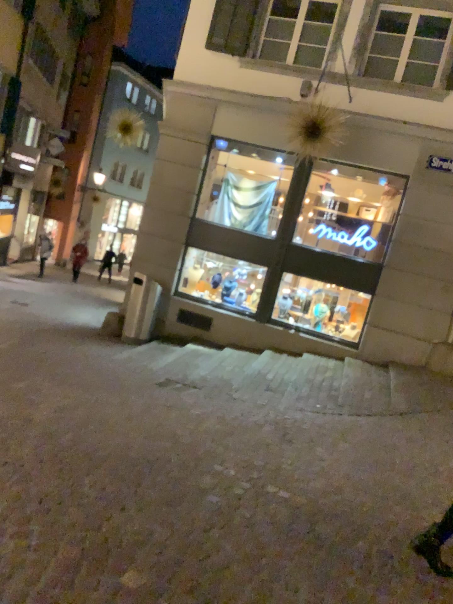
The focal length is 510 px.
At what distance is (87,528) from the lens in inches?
95.8

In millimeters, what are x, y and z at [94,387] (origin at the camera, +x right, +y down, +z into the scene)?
(-1295, 903, 4996)

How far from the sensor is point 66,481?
9.54 ft

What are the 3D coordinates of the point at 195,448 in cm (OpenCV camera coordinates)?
(-22, 115, 381)

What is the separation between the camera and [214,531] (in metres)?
2.61

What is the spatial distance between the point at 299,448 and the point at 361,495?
2.78 feet

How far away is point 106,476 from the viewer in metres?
3.06

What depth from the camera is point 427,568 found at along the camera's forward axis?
2553 millimetres

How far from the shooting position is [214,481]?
3.25 metres

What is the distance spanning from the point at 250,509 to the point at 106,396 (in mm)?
2262

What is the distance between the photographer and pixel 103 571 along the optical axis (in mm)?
2139

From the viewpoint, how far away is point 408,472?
398cm

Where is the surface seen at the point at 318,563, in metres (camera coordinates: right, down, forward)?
(0.45, 1.31, 2.47)

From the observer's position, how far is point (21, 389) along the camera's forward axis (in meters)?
4.45

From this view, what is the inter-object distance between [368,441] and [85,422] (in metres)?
2.51
